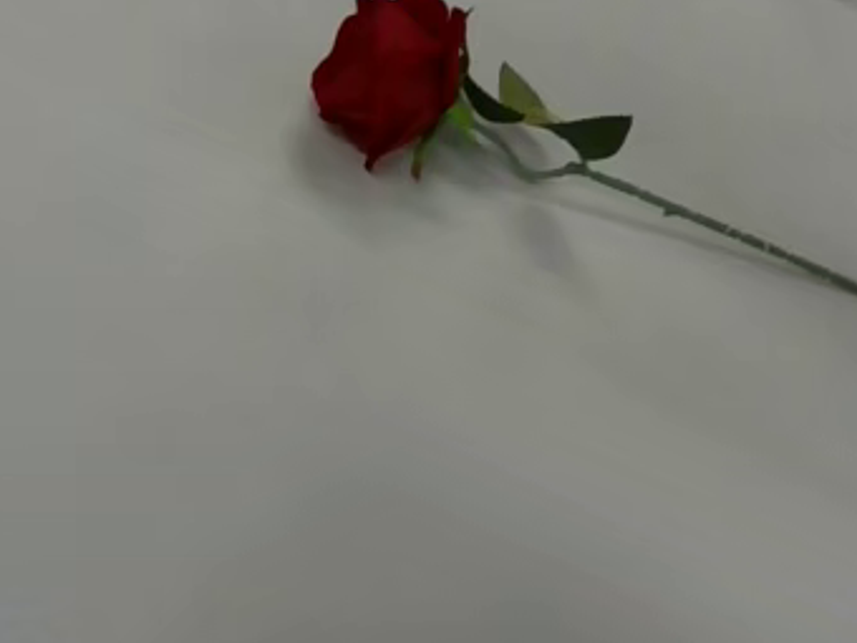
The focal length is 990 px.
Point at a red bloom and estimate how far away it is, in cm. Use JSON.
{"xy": [381, 76], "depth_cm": 46.4}
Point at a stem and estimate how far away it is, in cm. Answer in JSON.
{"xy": [525, 172], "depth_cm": 52.7}
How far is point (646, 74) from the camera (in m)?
0.62
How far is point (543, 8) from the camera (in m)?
0.62
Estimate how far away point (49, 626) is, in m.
0.33
